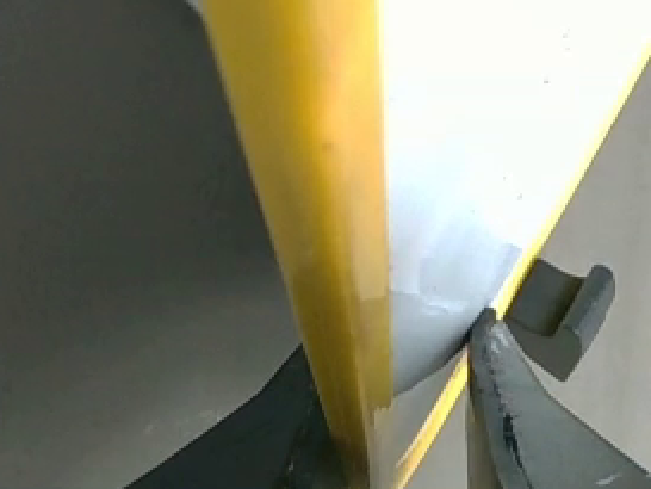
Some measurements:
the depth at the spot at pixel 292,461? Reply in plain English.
From the lens, the spot at pixel 292,461 is about 92 mm away.

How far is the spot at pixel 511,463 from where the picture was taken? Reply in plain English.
The spot at pixel 511,463 is at a depth of 93 mm.

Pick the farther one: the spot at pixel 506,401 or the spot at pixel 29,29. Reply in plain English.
Of the spot at pixel 506,401 and the spot at pixel 29,29, the one farther from the camera is the spot at pixel 29,29.

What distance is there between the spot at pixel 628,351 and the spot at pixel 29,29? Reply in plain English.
Measured point to point, the spot at pixel 628,351 and the spot at pixel 29,29 are 160 mm apart.

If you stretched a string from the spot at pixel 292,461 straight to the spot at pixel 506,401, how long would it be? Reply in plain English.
The vector from the spot at pixel 292,461 to the spot at pixel 506,401 has a length of 31 mm.

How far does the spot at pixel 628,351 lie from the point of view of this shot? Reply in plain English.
The estimated depth of the spot at pixel 628,351 from the camera is 227 mm.

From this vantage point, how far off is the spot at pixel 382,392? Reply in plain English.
The spot at pixel 382,392 is at a depth of 115 mm.

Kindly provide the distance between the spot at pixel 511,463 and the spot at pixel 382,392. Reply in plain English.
From the spot at pixel 511,463 to the spot at pixel 382,392 it is 25 mm.

